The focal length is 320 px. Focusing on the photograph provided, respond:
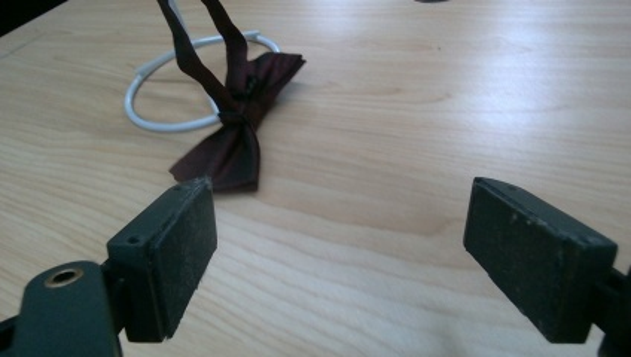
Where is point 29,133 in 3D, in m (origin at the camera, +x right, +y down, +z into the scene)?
(-0.239, -0.038, 0.269)

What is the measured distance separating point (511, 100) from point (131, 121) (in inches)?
10.50

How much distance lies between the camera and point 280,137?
21.2cm

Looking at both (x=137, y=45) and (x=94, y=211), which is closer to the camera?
(x=94, y=211)

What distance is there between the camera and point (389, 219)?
16.0 centimetres

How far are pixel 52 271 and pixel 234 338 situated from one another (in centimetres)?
9.1

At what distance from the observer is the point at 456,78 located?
220mm

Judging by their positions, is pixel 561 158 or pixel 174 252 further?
pixel 561 158

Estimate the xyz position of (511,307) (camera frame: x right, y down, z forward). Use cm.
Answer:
(7.7, 5.1, 12.6)

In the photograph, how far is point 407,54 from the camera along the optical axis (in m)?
0.249

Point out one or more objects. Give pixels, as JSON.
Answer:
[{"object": "dark red bow tie", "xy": [237, 118]}]

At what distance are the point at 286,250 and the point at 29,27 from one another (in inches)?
21.64

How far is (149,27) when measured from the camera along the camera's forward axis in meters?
0.376

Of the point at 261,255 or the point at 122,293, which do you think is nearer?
the point at 122,293

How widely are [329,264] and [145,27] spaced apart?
0.377 m

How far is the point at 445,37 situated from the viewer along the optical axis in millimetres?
255

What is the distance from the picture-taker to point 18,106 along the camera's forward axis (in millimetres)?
302

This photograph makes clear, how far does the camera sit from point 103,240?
182 mm
